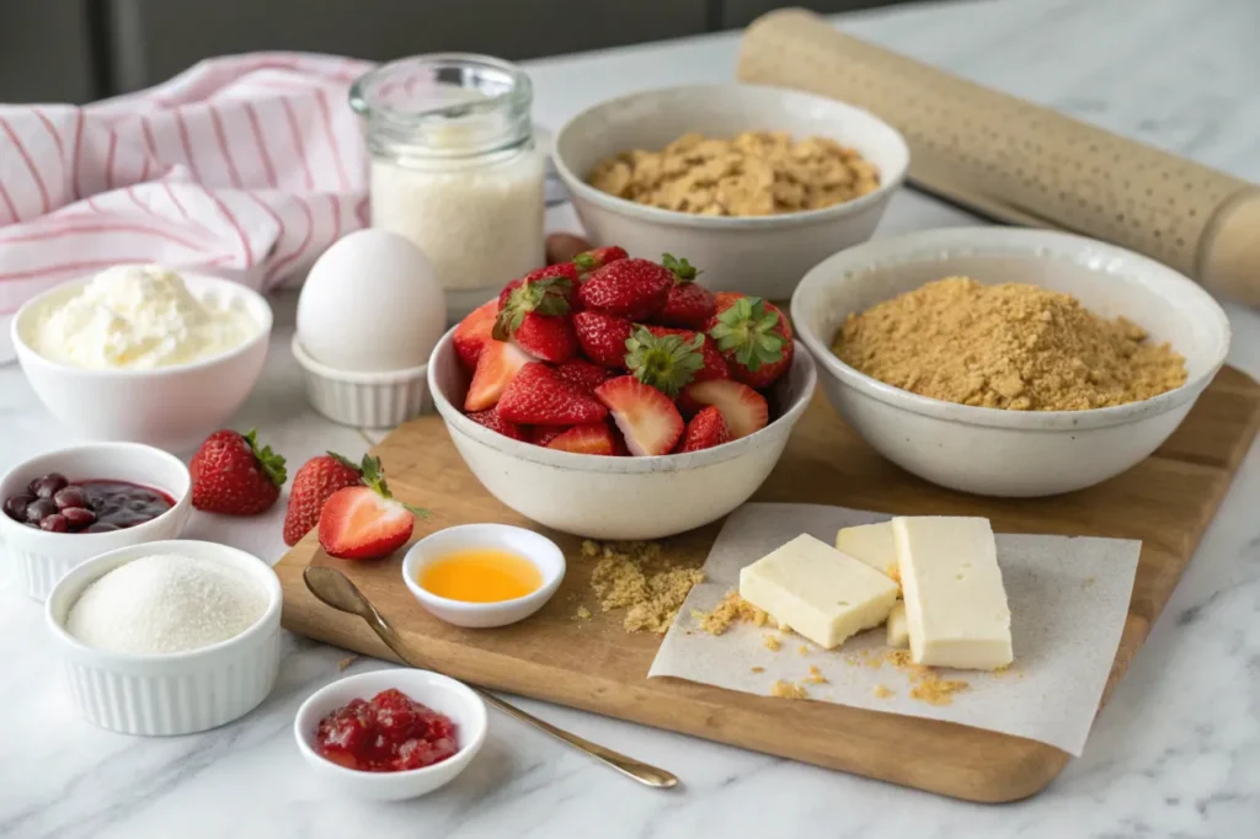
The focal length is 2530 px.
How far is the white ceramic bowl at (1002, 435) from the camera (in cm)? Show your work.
Edge pixels: (796, 331), (1231, 331)
Actual size across the line of sight ≈ 15.8 cm
Apparent size = 1231 − 796 = 435 px
Depth = focal length × actual size ÷ apparent size = 2530 × 15.8 ÷ 435 = 91.9 cm
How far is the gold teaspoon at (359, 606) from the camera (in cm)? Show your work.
Edge pixels: (302, 570), (665, 790)
Actual size across the line of sight ≈ 14.1 cm
Apparent size = √((665 − 302)² + (790 − 570)²) = 424 px
Depth = focal length × actual size ÷ apparent size = 2530 × 14.1 ÷ 424 = 84.1 cm
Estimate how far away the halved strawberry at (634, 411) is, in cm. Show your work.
Edge pixels: (622, 375), (666, 454)
Actual size across the line of sight ≈ 3.0 cm
Apparent size = √((666 − 622)² + (454 − 375)²) = 90 px
Depth = focal length × actual size ÷ apparent size = 2530 × 3.0 ÷ 90 = 84.3 cm
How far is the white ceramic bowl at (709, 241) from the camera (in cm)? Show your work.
Edge pixels: (553, 156), (886, 212)
Actual size across the line of sight ≈ 14.0 cm
Apparent size = √((886 − 553)² + (212 − 156)²) = 338 px
Depth = focal length × actual size ÷ apparent size = 2530 × 14.0 ÷ 338 = 104.8 cm
